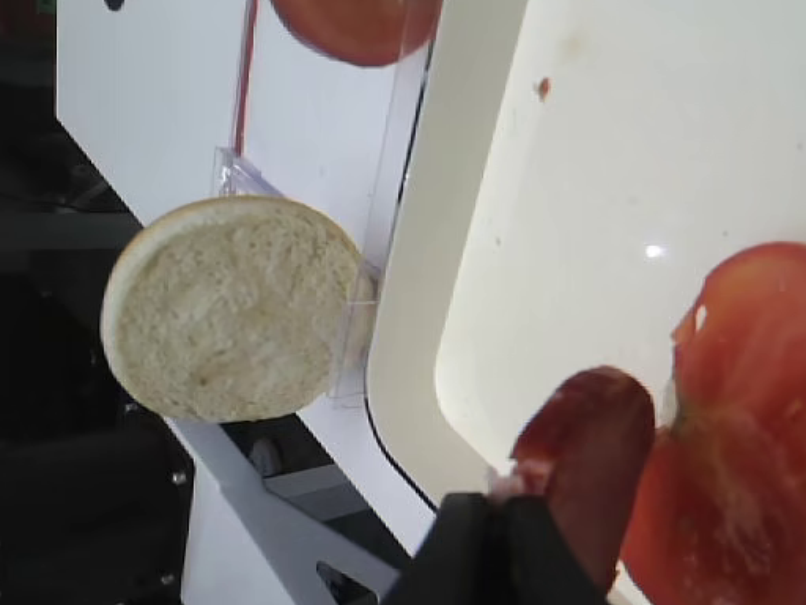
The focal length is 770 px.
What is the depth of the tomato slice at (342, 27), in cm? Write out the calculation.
Real span: about 4.3 cm
Endpoints: (288, 27), (435, 27)
Span in pixels = 435 - 288 = 147 px
Distance from the camera = focal length * real span / span in pixels = 770 * 4.3 / 147 = 22.5 cm
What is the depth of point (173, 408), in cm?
28.2
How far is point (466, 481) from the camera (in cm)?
25.7
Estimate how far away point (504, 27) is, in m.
0.229
